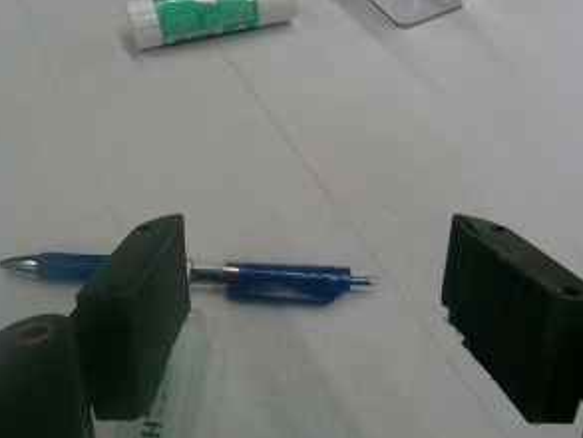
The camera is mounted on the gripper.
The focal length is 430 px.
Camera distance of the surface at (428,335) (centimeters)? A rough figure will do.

18 cm.

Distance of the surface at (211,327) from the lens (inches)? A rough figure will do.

7 in.

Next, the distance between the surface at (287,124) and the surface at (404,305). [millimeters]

108 mm.

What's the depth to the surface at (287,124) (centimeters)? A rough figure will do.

23 cm.

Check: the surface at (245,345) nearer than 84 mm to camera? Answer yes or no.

No.

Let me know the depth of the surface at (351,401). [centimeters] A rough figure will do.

16 cm.

